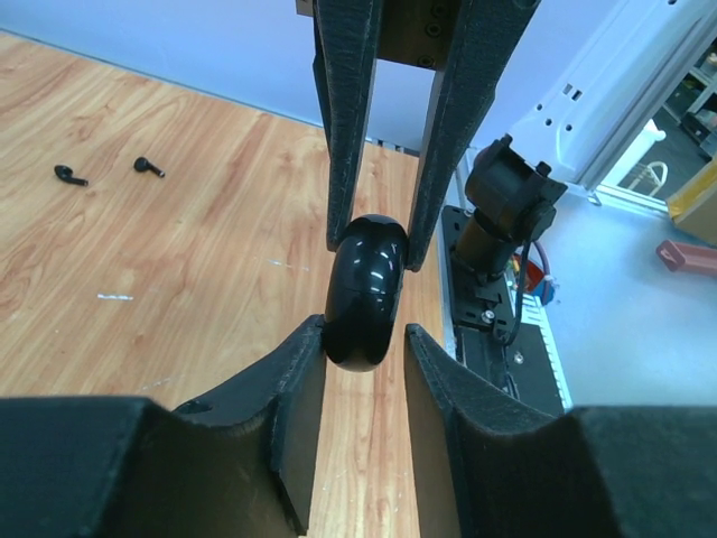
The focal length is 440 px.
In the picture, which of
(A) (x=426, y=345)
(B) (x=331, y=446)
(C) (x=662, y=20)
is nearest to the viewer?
(A) (x=426, y=345)

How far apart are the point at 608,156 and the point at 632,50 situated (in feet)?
1.335

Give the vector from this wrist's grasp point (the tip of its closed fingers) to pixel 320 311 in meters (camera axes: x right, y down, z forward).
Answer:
(-0.041, 0.017, 0.262)

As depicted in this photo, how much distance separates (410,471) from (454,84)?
0.312 feet

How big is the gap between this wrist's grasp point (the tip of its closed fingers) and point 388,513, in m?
0.216

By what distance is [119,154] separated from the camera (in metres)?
0.480

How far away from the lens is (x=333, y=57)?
0.366 feet

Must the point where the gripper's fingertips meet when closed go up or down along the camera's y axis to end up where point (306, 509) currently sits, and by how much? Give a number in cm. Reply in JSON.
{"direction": "down", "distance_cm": 3.4}

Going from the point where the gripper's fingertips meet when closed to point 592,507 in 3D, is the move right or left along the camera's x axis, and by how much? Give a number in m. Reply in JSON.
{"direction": "right", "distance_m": 0.016}

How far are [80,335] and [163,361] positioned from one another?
6.5cm

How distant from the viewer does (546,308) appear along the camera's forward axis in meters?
0.507

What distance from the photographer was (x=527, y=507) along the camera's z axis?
0.126ft

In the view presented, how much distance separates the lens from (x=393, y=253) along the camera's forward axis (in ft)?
0.410

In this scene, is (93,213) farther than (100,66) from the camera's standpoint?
No

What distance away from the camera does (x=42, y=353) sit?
0.310 m

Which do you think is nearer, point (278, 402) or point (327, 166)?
point (278, 402)

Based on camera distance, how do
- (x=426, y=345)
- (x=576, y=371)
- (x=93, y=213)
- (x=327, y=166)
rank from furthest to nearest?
1. (x=327, y=166)
2. (x=576, y=371)
3. (x=93, y=213)
4. (x=426, y=345)

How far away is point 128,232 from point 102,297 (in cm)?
7.9

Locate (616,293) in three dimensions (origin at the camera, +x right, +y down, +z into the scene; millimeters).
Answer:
(330, 26, 571)

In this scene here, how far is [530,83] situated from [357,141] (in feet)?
2.202

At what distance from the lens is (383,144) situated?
722 millimetres

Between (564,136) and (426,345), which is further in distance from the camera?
(564,136)

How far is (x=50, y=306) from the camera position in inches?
13.22

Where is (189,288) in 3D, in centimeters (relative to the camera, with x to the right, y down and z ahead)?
(-15.5, 1.4, 38.6)

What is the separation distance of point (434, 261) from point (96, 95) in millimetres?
468

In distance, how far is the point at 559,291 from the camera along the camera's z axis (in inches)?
21.14

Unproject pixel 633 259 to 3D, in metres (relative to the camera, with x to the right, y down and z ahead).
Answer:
(0.399, -0.020, 0.646)
